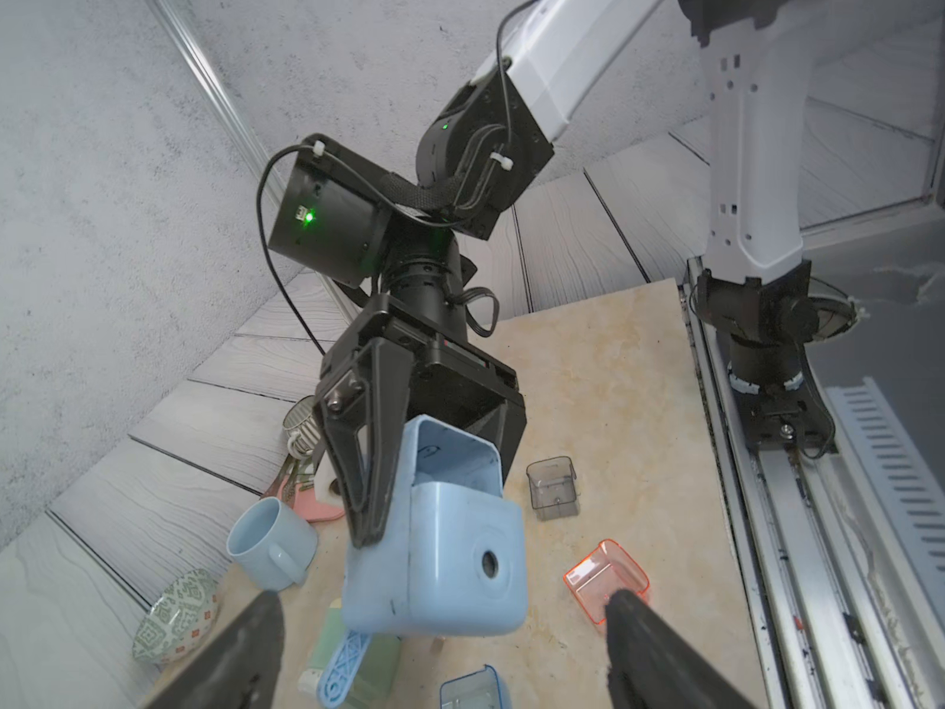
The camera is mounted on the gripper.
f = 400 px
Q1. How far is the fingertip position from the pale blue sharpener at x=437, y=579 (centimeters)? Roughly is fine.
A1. 3 centimetres

